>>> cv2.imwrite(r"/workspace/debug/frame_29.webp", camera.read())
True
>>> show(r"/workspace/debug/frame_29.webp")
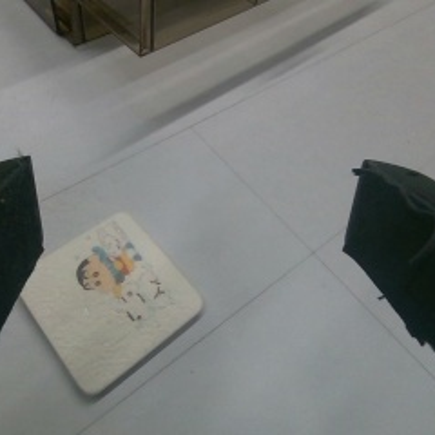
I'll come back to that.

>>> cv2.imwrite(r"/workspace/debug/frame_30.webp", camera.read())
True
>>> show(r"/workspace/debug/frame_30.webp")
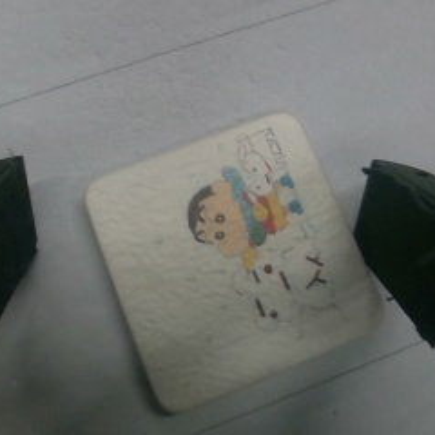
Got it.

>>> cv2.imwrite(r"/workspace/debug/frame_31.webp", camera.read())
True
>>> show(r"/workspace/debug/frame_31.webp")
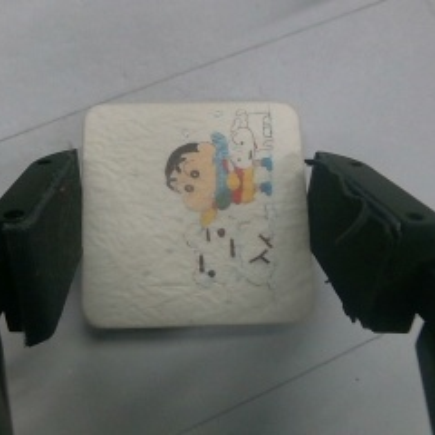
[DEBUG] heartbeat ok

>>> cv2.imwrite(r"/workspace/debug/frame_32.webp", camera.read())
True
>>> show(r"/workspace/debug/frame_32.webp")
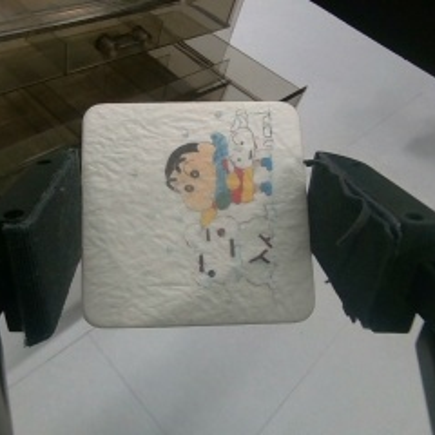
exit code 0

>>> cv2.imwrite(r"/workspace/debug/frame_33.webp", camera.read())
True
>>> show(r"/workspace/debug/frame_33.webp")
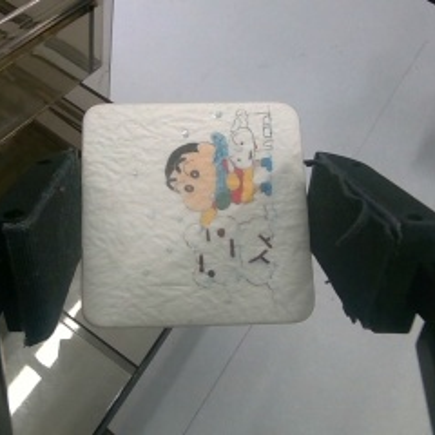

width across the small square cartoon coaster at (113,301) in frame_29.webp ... 56 mm.
